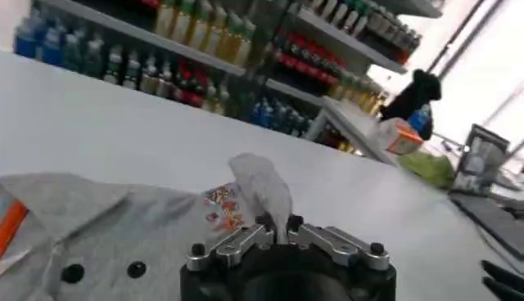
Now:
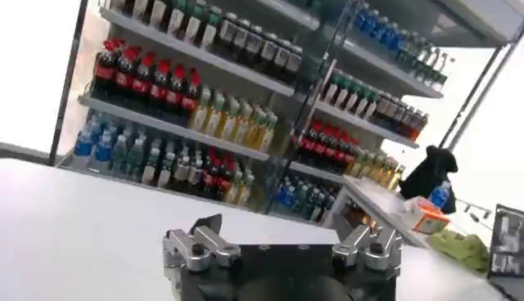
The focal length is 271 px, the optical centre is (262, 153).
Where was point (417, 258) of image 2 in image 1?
[385, 173]
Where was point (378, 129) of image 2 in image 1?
[366, 49]
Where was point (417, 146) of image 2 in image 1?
[405, 71]
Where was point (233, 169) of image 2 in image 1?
[206, 84]
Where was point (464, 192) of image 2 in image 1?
[442, 126]
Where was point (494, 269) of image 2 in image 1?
[455, 186]
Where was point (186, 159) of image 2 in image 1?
[152, 69]
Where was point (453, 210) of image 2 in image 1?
[429, 136]
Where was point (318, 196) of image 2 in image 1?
[297, 119]
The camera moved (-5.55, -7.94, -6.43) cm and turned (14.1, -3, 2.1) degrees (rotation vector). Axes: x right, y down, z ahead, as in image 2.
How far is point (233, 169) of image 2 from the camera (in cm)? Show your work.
In image 1: (206, 84)
Lens distortion: small
Without the rotation = (206, 84) rotated by (-14.1, 3, -2.1) degrees = (221, 154)
Disparity in y = 154 - 169 = -15 px
Pixels from centre = 154 - 153 = 1 px
Depth = (focal length × move down - pixels from centre × move ahead) / disparity = (271 × (-7.94) - 1 × (-6.43)) / (-15) = (-2151.74 - (-6.43)) / (-15) = -2145.31 / (-15) = 143.0 cm
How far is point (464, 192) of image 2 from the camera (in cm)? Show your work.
In image 1: (442, 126)
Lens distortion: small
Without the rotation = (442, 126) rotated by (-14.1, 3, -2.1) degrees = (464, 186)
Disparity in y = 186 - 192 = -6 px, too small to triangulate
Depth by eye ≈ 305.9 cm
